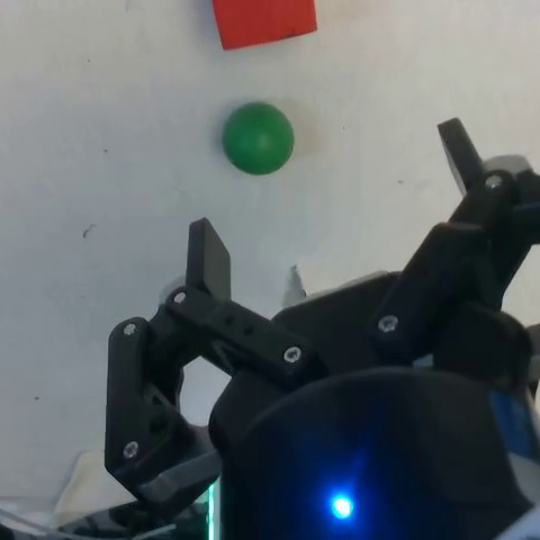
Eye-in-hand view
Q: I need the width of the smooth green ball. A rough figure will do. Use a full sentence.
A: The real width of the smooth green ball is roughly 4 cm.
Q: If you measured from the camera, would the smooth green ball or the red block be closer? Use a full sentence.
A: Between the smooth green ball and the red block, the one that comes first in depth is the red block.
